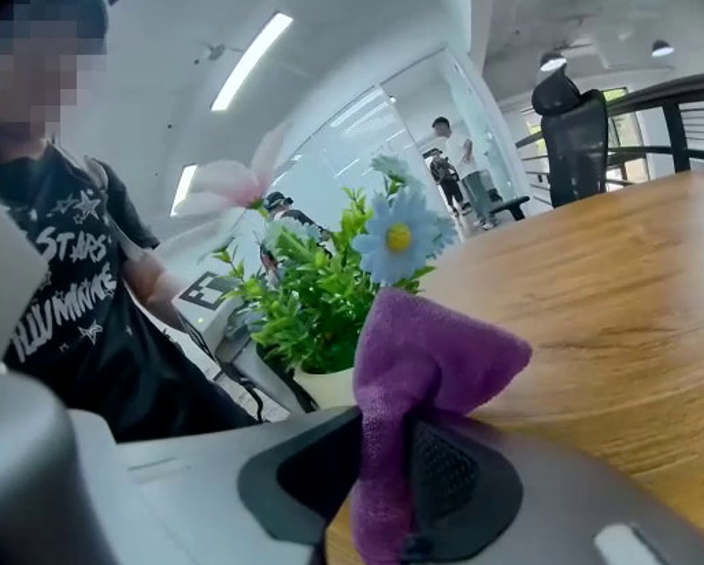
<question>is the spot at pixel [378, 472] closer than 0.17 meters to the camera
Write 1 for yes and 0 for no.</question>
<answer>1</answer>
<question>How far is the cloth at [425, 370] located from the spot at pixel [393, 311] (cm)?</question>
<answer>about 3.3 centimeters</answer>
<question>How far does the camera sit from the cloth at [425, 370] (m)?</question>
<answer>about 0.088 meters</answer>
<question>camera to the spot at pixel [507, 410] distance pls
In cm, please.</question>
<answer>about 9.8 centimeters</answer>
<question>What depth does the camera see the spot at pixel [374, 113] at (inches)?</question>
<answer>about 90.3 inches</answer>
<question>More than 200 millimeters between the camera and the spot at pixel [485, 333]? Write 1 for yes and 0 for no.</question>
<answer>0</answer>
